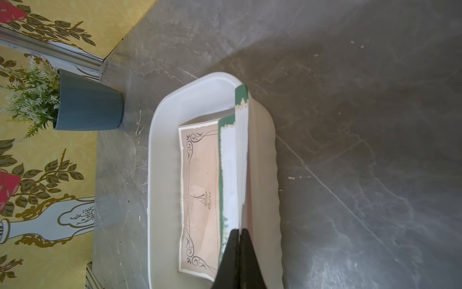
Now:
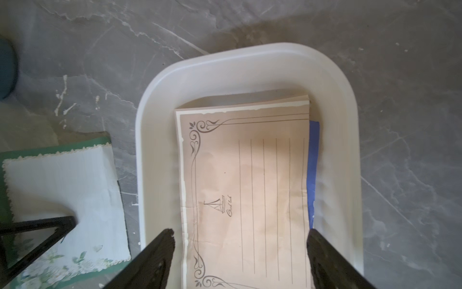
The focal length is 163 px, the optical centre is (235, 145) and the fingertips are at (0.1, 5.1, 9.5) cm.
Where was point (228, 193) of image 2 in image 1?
[208, 190]
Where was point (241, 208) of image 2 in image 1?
[216, 203]
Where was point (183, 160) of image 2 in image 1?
[183, 162]
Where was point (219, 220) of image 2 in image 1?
[203, 211]
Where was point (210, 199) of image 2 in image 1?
[198, 194]
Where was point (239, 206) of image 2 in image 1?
[215, 200]
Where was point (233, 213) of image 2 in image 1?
[211, 207]
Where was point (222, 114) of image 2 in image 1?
[205, 128]
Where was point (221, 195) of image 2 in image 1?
[205, 191]
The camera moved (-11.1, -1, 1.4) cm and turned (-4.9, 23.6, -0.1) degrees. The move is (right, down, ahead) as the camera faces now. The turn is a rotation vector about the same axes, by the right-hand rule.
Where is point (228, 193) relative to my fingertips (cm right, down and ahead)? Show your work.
Same point in image 1: (208, 190)
Lens distortion: small
With the camera's turn undone = (208, 190) rotated by (4.9, -23.6, 0.1) degrees = (131, 181)
Disparity in x = 131 - 228 = -97 px
Pixels from centre = 131 - 235 = -104 px
Depth = (focal length * move right - pixels from centre * move ahead) / disparity = (163 * (-11.1) - (-104) * 1.4) / (-97) = (-1809.3 - (-145.6)) / (-97) = -1663.7 / (-97) = 17.2 cm
Right of the camera ≈ -0.8 cm
Down from the camera ≈ 4.7 cm
From the fingertips = (right, down, depth) - fingertips = (-0.8, 4.7, 17.2) - (0.1, 5.1, 9.5) = (-0.9, -0.4, 7.7) cm
Would closing now pinch that exact spot? no
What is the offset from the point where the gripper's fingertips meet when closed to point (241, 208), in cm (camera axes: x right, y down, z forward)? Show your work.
Same point in image 1: (216, 203)
Lens distortion: small
With the camera's turn undone = (216, 203) rotated by (4.9, -23.6, 0.1) degrees = (142, 195)
Disparity in x = 142 - 241 = -99 px
Pixels from centre = 142 - 235 = -93 px
Depth = (focal length * move right - pixels from centre * move ahead) / disparity = (163 * (-11.1) - (-93) * 1.4) / (-99) = (-1809.3 - (-130.2)) / (-99) = -1679.1 / (-99) = 17.0 cm
Right of the camera ≈ 0.6 cm
Down from the camera ≈ 6.2 cm
From the fingertips = (right, down, depth) - fingertips = (0.6, 6.2, 17.0) - (0.1, 5.1, 9.5) = (0.5, 1.1, 7.5) cm
Would closing now pinch that exact spot? no
